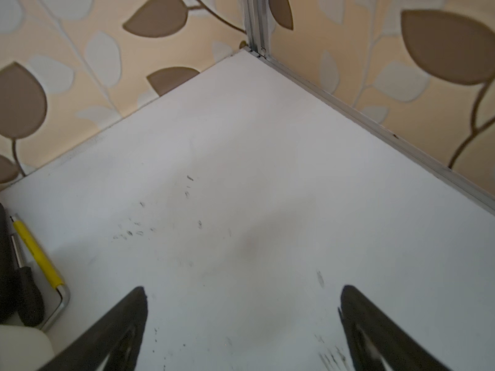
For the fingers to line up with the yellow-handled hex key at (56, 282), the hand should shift 21.6 centimeters left.
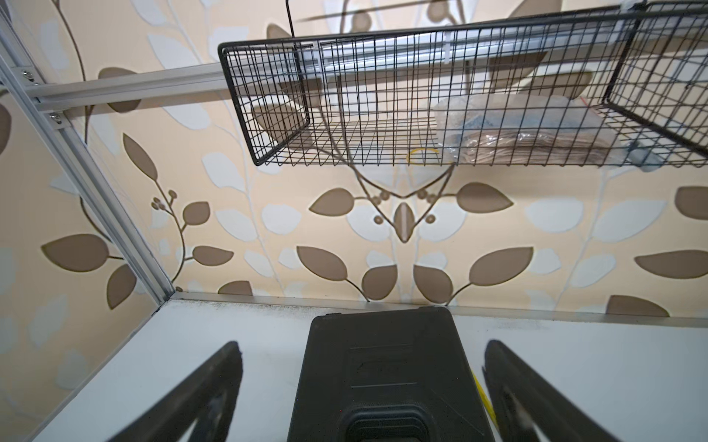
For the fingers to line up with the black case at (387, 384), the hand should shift 3.3 centimeters right.
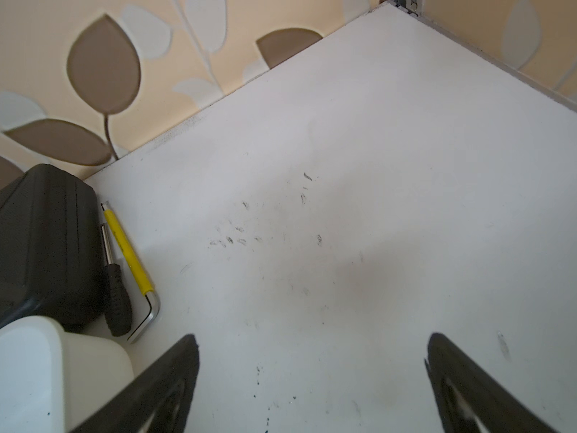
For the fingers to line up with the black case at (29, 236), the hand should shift 25.6 centimeters left.
